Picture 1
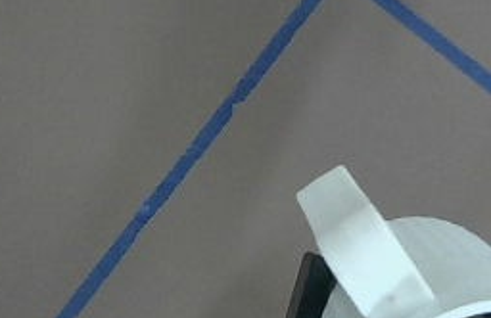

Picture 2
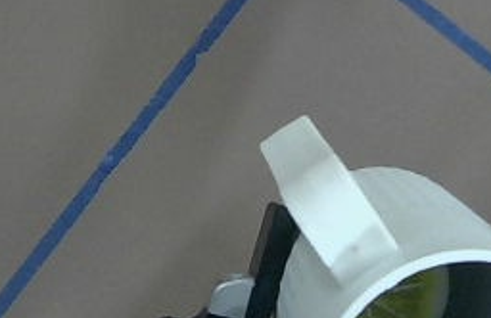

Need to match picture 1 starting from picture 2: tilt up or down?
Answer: up
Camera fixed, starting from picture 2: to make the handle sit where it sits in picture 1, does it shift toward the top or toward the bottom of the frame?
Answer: toward the bottom
